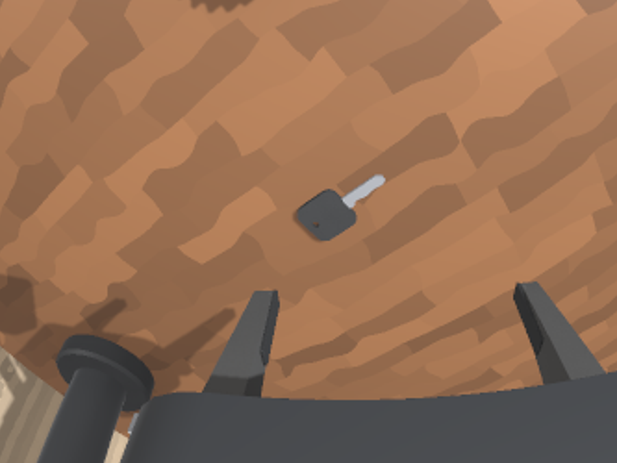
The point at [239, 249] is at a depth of 27.0 cm.
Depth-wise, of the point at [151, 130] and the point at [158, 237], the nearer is the point at [151, 130].
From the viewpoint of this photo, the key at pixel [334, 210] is 24.6 cm away.
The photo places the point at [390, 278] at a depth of 27.9 cm.
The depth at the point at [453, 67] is 19.7 cm.
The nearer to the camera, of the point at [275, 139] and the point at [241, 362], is the point at [241, 362].
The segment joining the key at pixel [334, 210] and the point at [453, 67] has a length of 10.1 cm.
